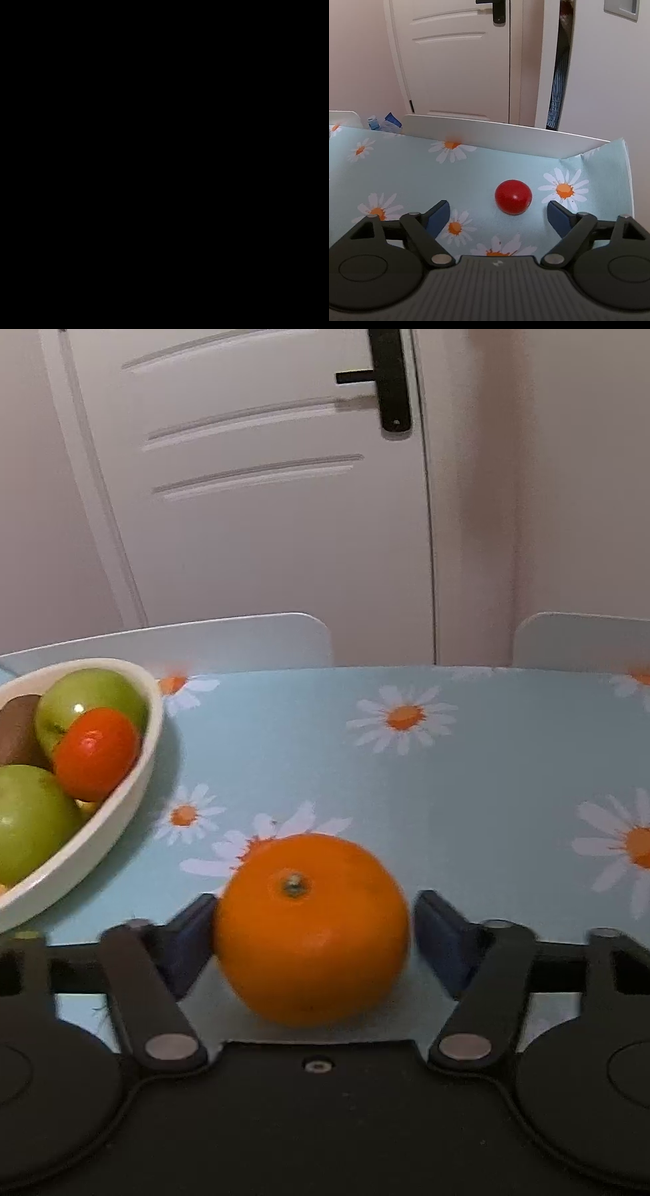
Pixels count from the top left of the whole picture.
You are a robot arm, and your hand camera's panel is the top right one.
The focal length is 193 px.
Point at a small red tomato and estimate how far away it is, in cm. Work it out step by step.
Pixel: (513, 196)
Endpoints: (494, 197), (532, 197)
Span in pixels = 532 - 494 = 38 px
Physical span ≈ 3.4 cm
Distance from the camera = focal length × physical span / span in pixels = 193 × 3.4 / 38 = 17.3 cm
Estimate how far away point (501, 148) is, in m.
0.23
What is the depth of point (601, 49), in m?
0.18
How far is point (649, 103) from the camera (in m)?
0.20
